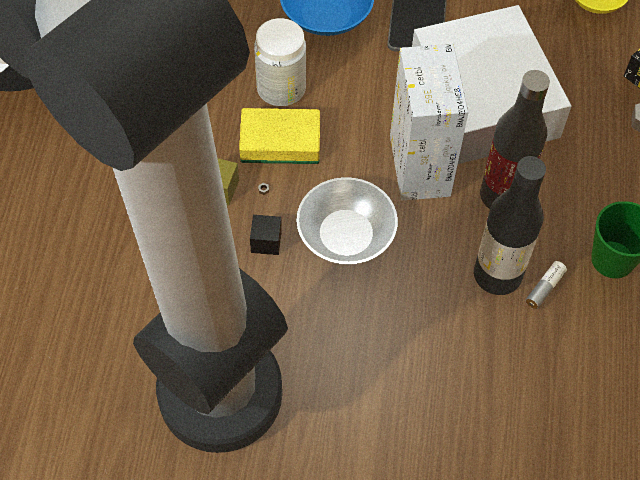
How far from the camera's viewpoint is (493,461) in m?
1.246

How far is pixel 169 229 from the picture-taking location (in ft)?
2.965

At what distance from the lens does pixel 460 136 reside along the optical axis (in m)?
1.305

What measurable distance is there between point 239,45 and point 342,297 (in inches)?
23.64

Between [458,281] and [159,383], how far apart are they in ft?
1.249

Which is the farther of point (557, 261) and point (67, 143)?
point (67, 143)

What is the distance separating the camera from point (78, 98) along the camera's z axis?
0.756 m

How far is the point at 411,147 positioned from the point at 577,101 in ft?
1.018

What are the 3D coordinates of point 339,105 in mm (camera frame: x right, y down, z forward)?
(26, -179, 1490)

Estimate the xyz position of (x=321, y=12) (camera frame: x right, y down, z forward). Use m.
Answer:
(0.002, -0.319, 1.566)

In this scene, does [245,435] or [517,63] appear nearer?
[245,435]

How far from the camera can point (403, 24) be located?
5.090 ft

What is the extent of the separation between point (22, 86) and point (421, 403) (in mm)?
678

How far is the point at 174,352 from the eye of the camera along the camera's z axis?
1.079 meters

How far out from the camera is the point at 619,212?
1342 millimetres

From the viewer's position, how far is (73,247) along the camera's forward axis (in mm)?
1376

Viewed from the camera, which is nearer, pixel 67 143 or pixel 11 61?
pixel 11 61

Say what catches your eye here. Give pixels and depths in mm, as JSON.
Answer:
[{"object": "bottle", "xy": [511, 231], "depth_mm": 1227}, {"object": "box", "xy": [427, 121], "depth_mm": 1272}]
